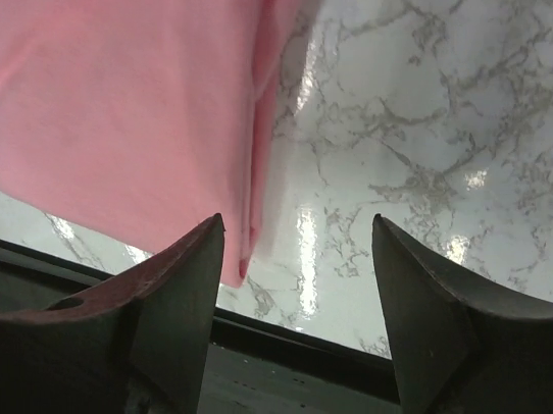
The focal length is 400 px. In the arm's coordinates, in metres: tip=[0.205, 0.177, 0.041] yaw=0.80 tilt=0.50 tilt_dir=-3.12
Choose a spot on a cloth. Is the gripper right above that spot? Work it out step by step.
Cloth: at (133, 39)
Going straight down, the gripper lands at: (323, 183)
Error right in the picture ≈ -0.071 m
Error up in the picture ≈ 0.061 m
Picture right, in the arm's axes = (cos(yaw), sin(yaw)) = (cos(0.80), sin(0.80)) = (0.697, 0.717)
Picture up, in the arm's axes = (-sin(yaw), cos(yaw)) = (-0.717, 0.697)
Move = error right * picture right + error up * picture up = -0.071 * (0.697, 0.717) + 0.061 * (-0.717, 0.697) = (-0.093, -0.008) m
Goal = tip + move = (0.205, 0.177) + (-0.093, -0.008) = (0.112, 0.169) m
Length of the move = sqrt((-0.093)^2 + (-0.008)^2) = 0.093 m
Lined up (within 0.02 m)? 0.093 >= 0.02, so no
